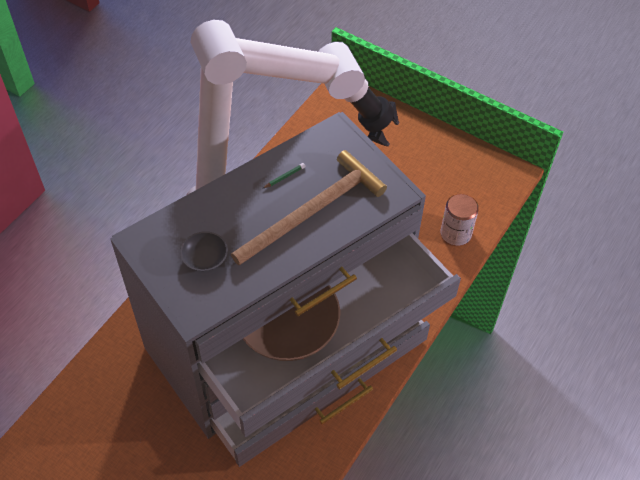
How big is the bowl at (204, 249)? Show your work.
Physical size ≈ 7.8 cm
Edges: (188, 266), (219, 235)
Apparent size = √((219 - 188)² + (266 - 235)²) = 44 px
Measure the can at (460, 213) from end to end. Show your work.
Physical size ≈ 12.2 cm
Edges: (454, 244), (465, 194)
Apparent size = √((465 - 454)² + (244 - 194)²) = 51 px
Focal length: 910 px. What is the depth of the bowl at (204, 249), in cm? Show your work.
Depth = focal length × physical size / apparent size = 910 × 7.8 / 44 = 161.3 cm
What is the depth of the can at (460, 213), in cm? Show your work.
Depth = focal length × physical size / apparent size = 910 × 12.2 / 51 = 217.7 cm
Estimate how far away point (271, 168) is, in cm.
170.9
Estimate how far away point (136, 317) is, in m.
1.83
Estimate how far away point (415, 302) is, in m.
1.66
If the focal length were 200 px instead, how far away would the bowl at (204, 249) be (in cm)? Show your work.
Depth = focal length × physical size / apparent size = 200 × 7.8 / 44 = 35.5 cm
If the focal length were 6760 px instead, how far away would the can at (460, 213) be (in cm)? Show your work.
Depth = focal length × physical size / apparent size = 6760 × 12.2 / 51 = 1617.1 cm
